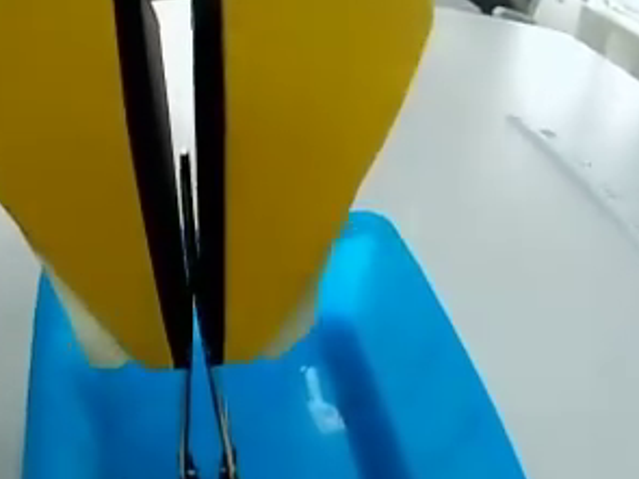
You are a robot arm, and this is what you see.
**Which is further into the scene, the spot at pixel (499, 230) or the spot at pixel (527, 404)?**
spot at pixel (499, 230)

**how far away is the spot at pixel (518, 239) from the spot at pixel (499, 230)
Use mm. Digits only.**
13

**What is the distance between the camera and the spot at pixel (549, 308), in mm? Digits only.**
219

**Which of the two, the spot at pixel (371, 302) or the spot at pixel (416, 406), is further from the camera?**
spot at pixel (371, 302)

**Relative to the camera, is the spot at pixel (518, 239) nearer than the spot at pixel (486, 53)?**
Yes

